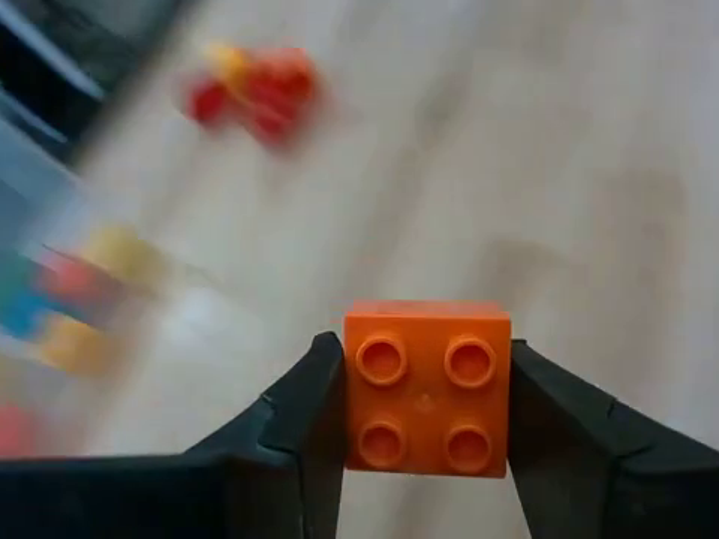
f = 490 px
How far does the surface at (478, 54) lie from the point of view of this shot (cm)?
approximately 31.9 cm

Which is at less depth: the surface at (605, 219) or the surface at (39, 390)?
the surface at (605, 219)

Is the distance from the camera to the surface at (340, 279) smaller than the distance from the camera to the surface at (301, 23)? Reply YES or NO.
YES

